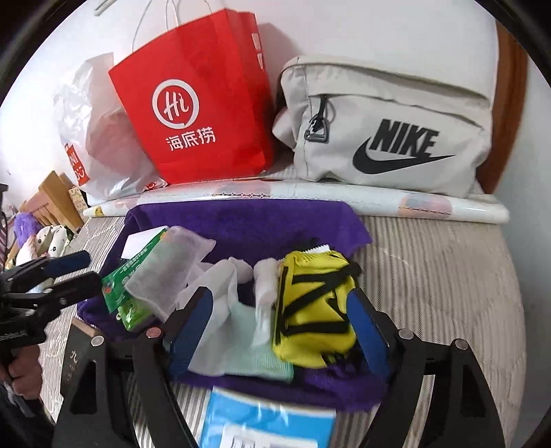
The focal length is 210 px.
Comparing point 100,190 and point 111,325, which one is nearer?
point 111,325

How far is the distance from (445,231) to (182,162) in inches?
17.12

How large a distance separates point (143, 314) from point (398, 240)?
1.037ft

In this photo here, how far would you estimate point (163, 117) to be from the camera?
261mm

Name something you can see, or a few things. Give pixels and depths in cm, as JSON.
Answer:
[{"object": "yellow pouch", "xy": [316, 309], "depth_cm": 15.7}, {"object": "white cloth", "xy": [223, 286], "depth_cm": 16.2}]

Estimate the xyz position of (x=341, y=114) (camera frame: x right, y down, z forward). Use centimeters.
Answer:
(7.6, -14.6, 22.2)

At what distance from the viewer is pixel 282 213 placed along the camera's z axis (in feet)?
0.823

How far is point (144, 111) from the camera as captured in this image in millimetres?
250

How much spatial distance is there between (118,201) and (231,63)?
33.2 cm

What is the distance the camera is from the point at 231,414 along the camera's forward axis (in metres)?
0.103

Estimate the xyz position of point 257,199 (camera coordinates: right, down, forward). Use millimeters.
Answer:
(-27, -43, 259)

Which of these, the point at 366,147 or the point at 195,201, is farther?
the point at 195,201

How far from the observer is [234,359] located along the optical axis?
5.92 inches

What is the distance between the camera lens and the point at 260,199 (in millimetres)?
258

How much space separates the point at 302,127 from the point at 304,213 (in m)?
0.121

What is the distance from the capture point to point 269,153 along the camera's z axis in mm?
324

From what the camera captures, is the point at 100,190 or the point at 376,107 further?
the point at 100,190

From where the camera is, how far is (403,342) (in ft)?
0.212
